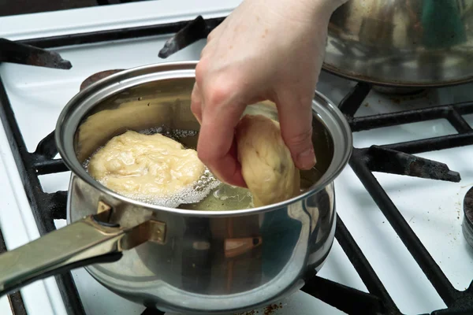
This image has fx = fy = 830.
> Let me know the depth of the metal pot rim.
555 millimetres.
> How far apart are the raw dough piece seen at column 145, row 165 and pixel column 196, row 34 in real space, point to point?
The distance is about 179 millimetres.
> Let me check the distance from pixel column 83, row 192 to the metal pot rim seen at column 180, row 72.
Around 130 millimetres.
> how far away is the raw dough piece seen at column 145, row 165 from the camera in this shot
Looks like 568 millimetres.
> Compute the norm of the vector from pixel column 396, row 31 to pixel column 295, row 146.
188 millimetres
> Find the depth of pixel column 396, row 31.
Close to 627 millimetres.
